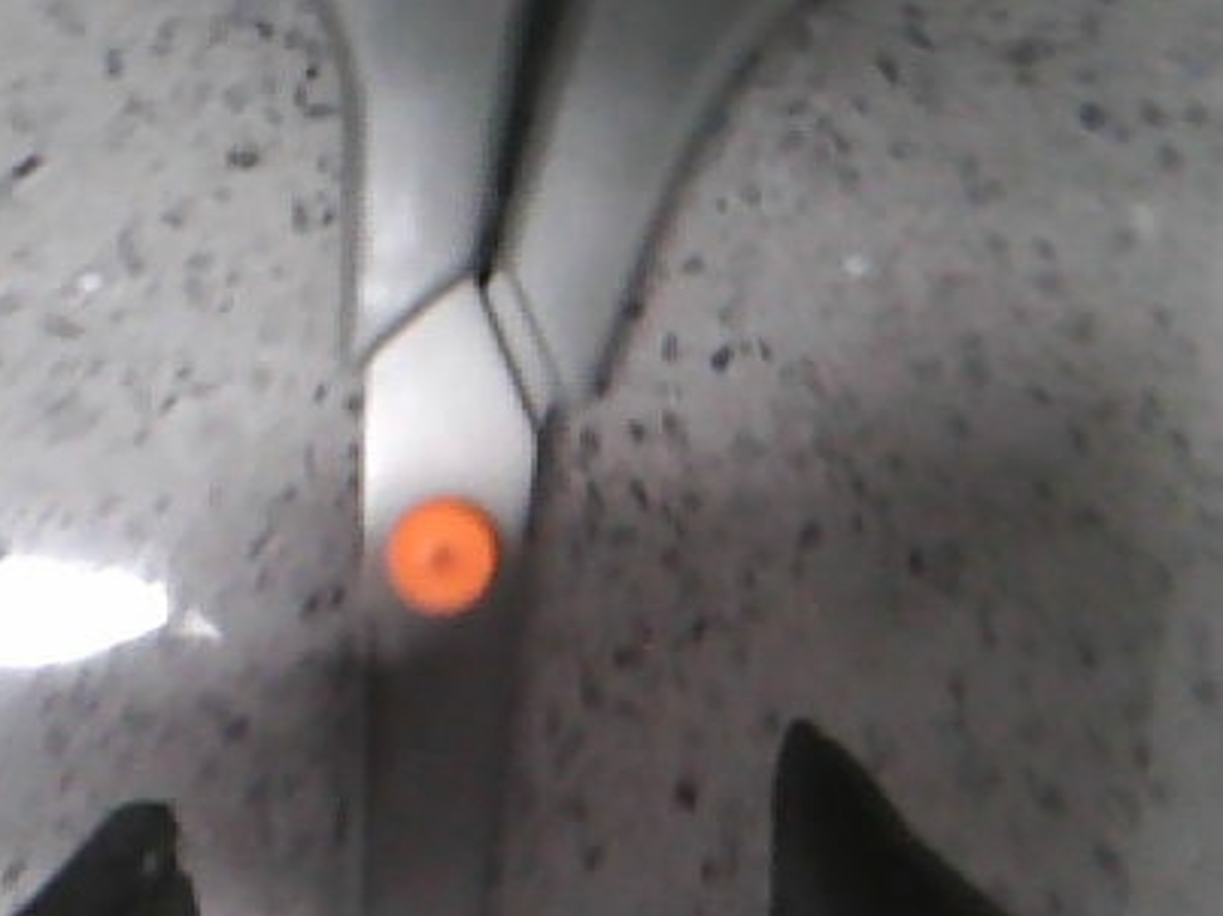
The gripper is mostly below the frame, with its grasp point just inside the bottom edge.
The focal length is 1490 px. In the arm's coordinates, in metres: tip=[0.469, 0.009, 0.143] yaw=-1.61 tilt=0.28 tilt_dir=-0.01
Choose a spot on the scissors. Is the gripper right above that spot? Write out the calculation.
Scissors: at (544, 1)
Spot straight below the gripper: (502, 811)
Error right in the picture ≈ 0.005 m
Error up in the picture ≈ 0.073 m
Picture right, in the arm's axes = (cos(yaw), sin(yaw)) = (cos(-1.61), sin(-1.61)) = (-0.039, -0.999)
Picture up, in the arm's axes = (-sin(yaw), cos(yaw)) = (0.999, -0.039)
Move = error right * picture right + error up * picture up = 0.005 * (-0.039, -0.999) + 0.073 * (0.999, -0.039) = (0.073, -0.008) m
Goal = tip + move = (0.469, 0.009) + (0.073, -0.008) = (0.542, 0.001) m
Length of the move = sqrt(0.073^2 + (-0.008)^2) = 0.073 m
Lined up (within 0.02 m)? 0.073 >= 0.02, so no
